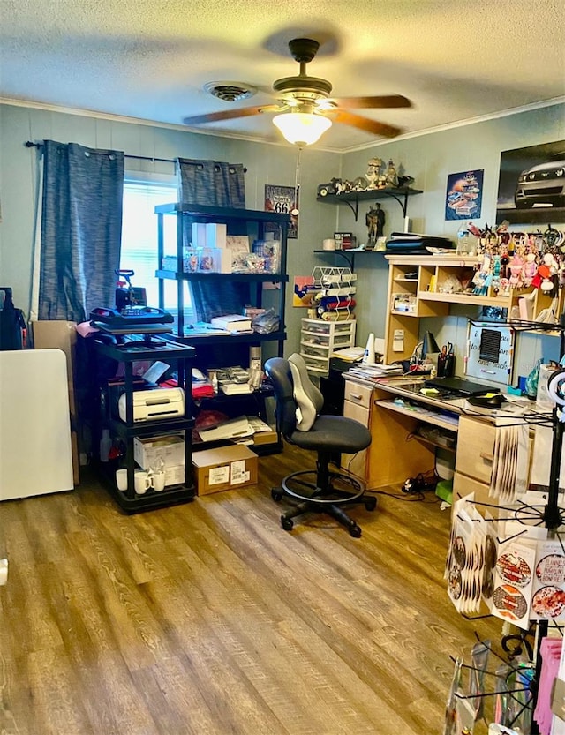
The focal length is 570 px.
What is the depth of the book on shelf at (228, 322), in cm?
408.2
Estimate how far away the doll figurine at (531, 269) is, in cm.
295.7
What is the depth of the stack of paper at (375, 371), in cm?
380.1
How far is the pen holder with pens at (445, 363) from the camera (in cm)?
376.2
